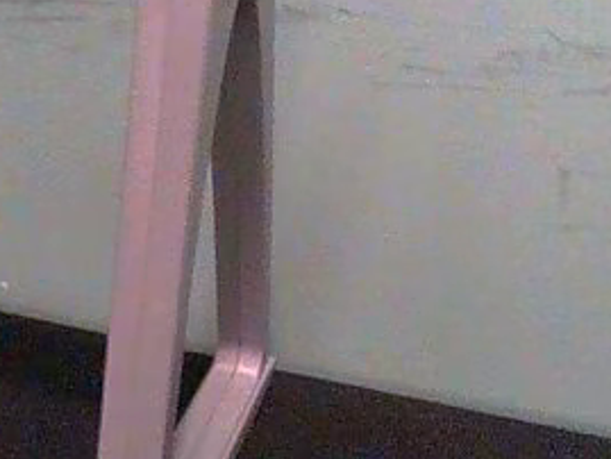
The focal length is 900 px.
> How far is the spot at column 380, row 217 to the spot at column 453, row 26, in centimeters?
8.2
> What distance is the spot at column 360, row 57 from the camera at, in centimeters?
37.3
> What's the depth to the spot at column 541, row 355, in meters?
0.406
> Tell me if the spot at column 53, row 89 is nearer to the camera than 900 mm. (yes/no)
Yes
